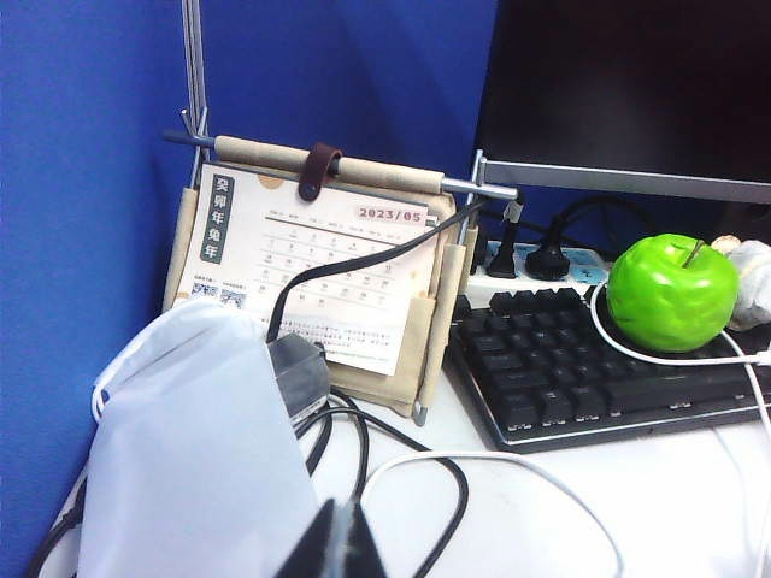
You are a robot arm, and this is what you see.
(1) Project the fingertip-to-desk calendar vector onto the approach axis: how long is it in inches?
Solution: 10.9 inches
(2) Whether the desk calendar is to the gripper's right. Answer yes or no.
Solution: no
